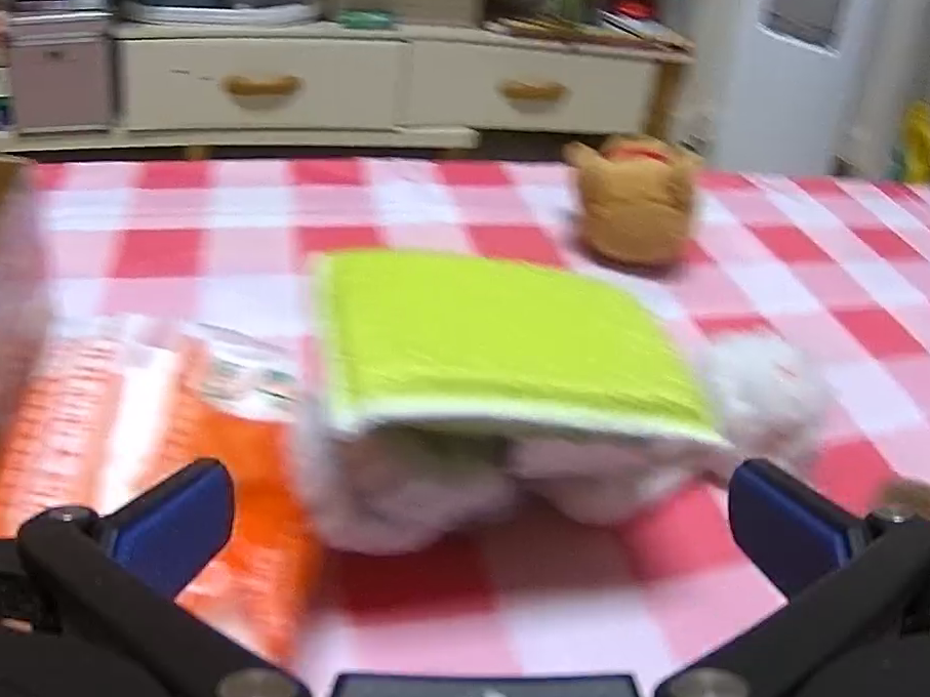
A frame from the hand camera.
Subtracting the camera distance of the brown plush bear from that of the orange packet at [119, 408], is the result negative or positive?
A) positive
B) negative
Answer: B) negative
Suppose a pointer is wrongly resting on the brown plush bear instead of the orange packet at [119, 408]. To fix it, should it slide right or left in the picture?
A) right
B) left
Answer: B) left
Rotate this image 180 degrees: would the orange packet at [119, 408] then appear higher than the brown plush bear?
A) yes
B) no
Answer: A) yes
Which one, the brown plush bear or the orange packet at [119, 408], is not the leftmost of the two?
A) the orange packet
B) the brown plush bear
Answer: B) the brown plush bear
